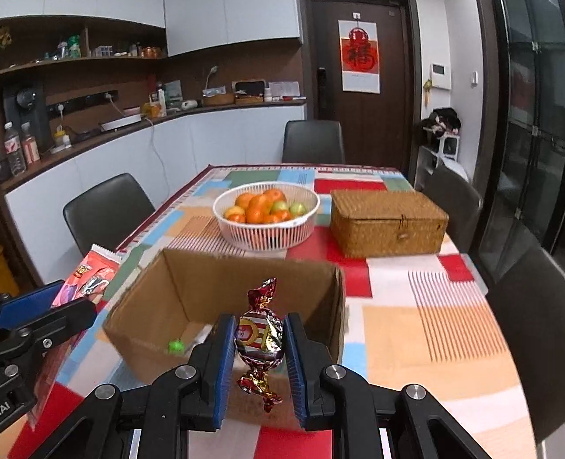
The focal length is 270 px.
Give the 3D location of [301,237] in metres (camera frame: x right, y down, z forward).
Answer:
(0.043, 0.017, 0.605)

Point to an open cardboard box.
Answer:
(150, 332)

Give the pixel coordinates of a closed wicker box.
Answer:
[389, 223]

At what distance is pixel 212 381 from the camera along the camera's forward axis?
0.212ft

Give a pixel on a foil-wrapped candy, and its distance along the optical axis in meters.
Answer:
(259, 339), 0.100 meters

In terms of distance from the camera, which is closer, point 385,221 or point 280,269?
point 280,269

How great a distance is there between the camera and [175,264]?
0.34m

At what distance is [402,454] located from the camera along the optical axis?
0.04 m

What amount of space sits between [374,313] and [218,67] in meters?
2.25

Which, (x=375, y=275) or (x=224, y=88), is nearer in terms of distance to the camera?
(x=375, y=275)

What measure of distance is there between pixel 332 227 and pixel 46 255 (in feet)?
3.54

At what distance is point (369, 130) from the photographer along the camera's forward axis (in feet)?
7.39

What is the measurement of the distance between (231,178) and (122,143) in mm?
711

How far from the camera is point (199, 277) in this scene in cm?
34.3

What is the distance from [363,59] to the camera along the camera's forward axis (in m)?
1.94

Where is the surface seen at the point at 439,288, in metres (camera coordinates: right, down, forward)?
(0.316, 0.110, 0.463)

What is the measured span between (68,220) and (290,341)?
3.058 ft

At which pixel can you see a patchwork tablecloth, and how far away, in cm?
(431, 332), 37.2 cm

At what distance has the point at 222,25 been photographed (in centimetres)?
152.1

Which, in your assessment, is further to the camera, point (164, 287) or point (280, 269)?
point (164, 287)

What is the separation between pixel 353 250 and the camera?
21.69 inches
